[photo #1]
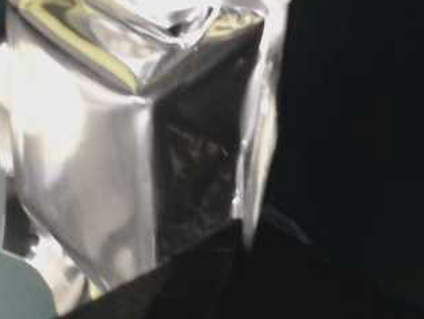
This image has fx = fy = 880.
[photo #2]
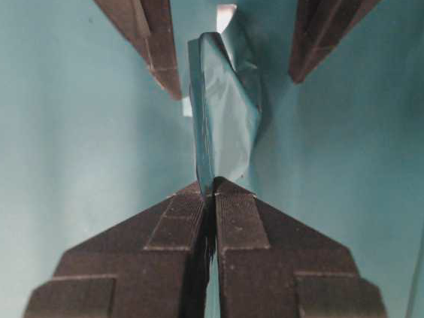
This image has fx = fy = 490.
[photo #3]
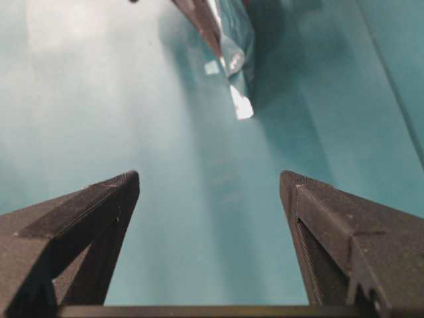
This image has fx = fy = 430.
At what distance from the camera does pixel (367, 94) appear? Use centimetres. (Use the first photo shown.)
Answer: 14.9 cm
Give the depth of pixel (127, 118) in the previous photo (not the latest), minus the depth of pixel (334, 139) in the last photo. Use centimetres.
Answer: -9.4 cm
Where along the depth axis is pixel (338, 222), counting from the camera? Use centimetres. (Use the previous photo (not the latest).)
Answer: 32.0 cm
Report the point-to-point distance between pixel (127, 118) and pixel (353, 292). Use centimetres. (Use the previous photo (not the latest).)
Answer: 22.8 cm
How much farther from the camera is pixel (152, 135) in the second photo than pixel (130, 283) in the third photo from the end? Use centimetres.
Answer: 17.5 cm
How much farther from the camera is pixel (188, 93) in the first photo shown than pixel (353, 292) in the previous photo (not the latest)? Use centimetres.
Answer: 9.8 cm
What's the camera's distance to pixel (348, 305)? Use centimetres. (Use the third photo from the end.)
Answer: 10.5 cm
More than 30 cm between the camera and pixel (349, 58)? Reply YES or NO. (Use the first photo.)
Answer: NO
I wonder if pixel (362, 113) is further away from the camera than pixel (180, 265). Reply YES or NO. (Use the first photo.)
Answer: YES
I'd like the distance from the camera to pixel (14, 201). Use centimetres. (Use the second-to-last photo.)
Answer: 30.5 cm
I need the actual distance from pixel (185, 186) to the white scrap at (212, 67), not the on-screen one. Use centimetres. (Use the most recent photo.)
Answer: 12.2 cm
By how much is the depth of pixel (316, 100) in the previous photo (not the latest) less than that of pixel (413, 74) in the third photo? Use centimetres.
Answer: 9.4 cm
